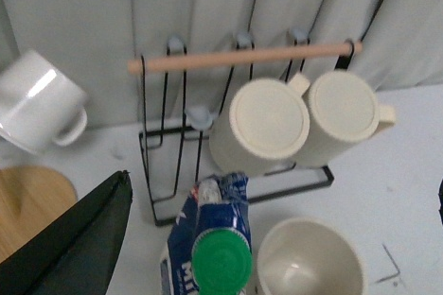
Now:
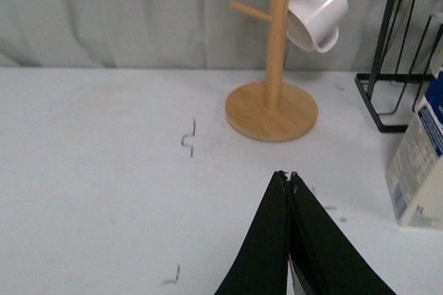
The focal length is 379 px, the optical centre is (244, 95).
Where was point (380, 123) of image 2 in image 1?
[155, 216]
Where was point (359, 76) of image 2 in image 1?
[141, 135]
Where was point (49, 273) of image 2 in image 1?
out of view
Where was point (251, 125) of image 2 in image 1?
out of view
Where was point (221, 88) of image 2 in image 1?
out of view
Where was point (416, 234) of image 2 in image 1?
out of view
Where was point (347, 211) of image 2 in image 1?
out of view
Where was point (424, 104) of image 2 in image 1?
[165, 256]
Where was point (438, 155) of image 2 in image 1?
out of view
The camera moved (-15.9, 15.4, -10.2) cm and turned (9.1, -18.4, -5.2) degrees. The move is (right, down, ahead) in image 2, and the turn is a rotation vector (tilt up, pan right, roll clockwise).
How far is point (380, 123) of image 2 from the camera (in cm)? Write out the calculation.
In image 1: (155, 216)
Lens distortion: small
With the camera's turn undone = (155, 216) rotated by (-9.1, 18.4, 5.2) degrees = (263, 279)
Parallax in y = 279 - 123 = 156 px
Pixels from centre = 279 - 95 = 184 px
Depth = (focal length · move down - pixels from centre · move ahead) / parallax = (379 · 15.4 - 184 · (-10.2)) / 156 = (5836.6 - (-1876.8)) / 156 = 7713.4 / 156 = 49.4 cm
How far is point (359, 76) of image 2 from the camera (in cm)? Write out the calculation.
In image 1: (141, 135)
Lens distortion: small
With the camera's turn undone = (141, 135) rotated by (-9.1, 18.4, 5.2) degrees = (258, 191)
Parallax in y = 191 - 76 = 115 px
Pixels from centre = 191 - 95 = 96 px
Depth = (focal length · move down - pixels from centre · move ahead) / parallax = (379 · 15.4 - 96 · (-10.2)) / 115 = (5836.6 - (-979.2)) / 115 = 6815.8 / 115 = 59.3 cm
